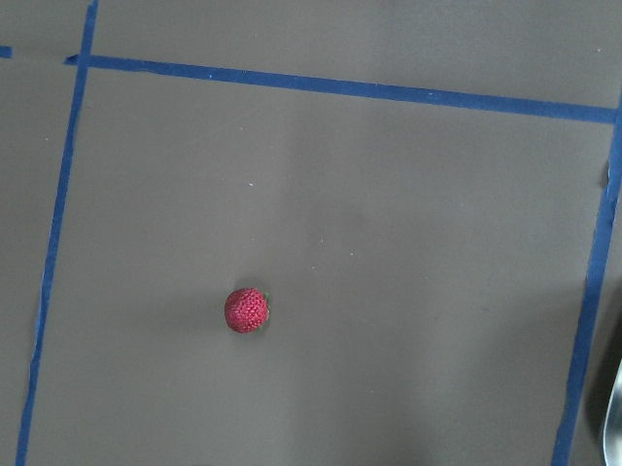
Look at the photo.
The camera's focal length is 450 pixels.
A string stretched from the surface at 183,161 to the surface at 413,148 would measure 17.3 cm.
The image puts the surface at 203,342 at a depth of 34.1 cm.
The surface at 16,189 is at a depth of 37.5 cm.
